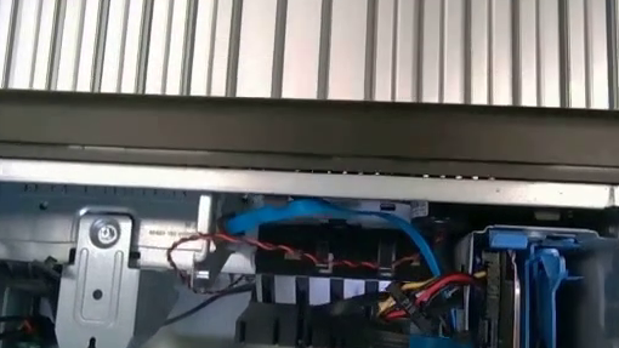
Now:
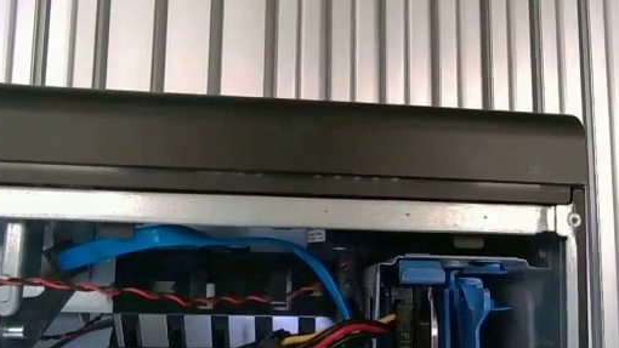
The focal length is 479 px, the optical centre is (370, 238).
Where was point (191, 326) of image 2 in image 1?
[314, 287]
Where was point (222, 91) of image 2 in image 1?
[328, 98]
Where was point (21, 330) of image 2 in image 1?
[207, 273]
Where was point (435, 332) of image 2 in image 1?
[517, 291]
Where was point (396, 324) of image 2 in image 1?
[486, 278]
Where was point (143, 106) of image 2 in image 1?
[294, 109]
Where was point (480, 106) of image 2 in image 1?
[558, 105]
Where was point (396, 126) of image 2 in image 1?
[485, 122]
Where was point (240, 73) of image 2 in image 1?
[344, 82]
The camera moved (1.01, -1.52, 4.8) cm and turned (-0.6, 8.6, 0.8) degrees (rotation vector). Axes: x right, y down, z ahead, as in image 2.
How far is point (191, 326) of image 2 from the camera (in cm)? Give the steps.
In image 1: (314, 287)
Lens distortion: small
Corrected for the turn = (314, 287) rotated by (0.6, -8.6, -0.8) degrees = (240, 285)
Disparity in x = 240 - 191 = 49 px
Pixels from centre = 240 - 370 = -130 px
Depth = (focal length × move right - pixels from centre × move ahead) / disparity = (479 × 1.01 - (-130) × 4.8) / 49 = (483.79 - (-624)) / 49 = 1107.79 / 49 = 22.6 cm
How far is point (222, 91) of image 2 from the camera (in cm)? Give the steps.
In image 1: (328, 98)
Lens distortion: small
Corrected for the turn = (328, 98) rotated by (0.6, -8.6, -0.8) degrees = (252, 90)
Disparity in x = 252 - 222 = 30 px
Pixels from centre = 252 - 370 = -118 px
Depth = (focal length × move right - pixels from centre × move ahead) / disparity = (479 × 1.01 - (-118) × 4.8) / 30 = (483.79 - (-566.4)) / 30 = 1050.19 / 30 = 35.0 cm
